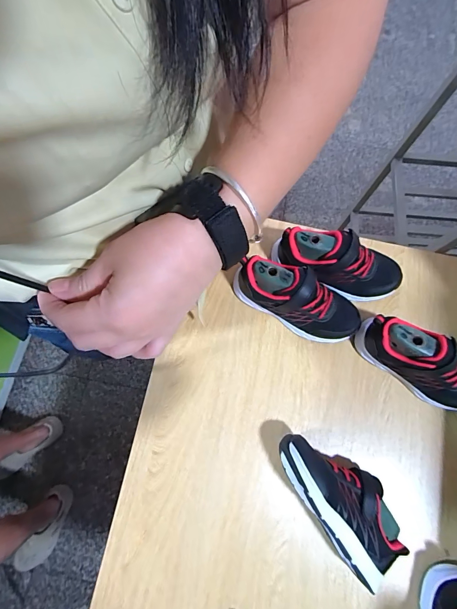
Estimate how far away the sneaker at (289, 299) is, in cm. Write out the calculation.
Edge pixels: (240, 264), (354, 333)
Actual span parallel to the image plane ≈ 18.7 cm
Span in pixels = √((354 − 240)² + (333 − 264)²) = 133 px
Focal length ≈ 330 px
Depth = focal length × actual span ÷ span in pixels = 330 × 18.7 ÷ 133 = 46.4 cm
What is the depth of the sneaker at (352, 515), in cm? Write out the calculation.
Edge pixels: (282, 437), (382, 581)
Actual span parallel to the image plane ≈ 21.8 cm
Span in pixels = √((382 − 282)² + (581 − 437)²) = 175 px
Depth = focal length × actual span ÷ span in pixels = 330 × 21.8 ÷ 175 = 41.1 cm
